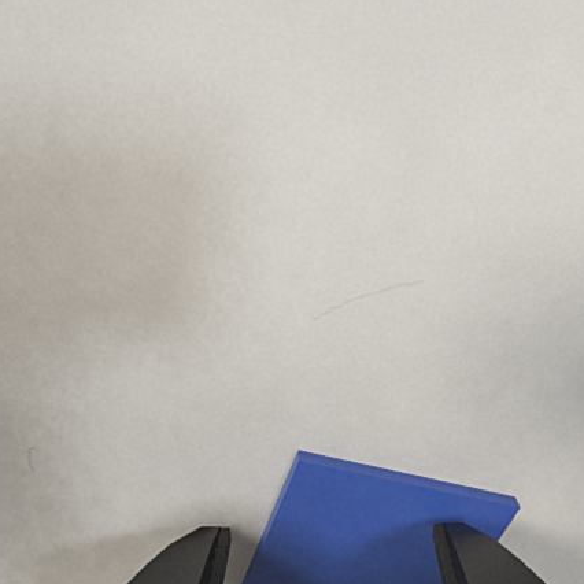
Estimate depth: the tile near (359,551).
5.3 inches, roughly.
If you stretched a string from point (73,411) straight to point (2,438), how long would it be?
Approximately 0.7 inches.
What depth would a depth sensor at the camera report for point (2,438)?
Maybe 4.7 inches.
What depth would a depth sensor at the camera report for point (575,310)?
That's 4.4 inches.
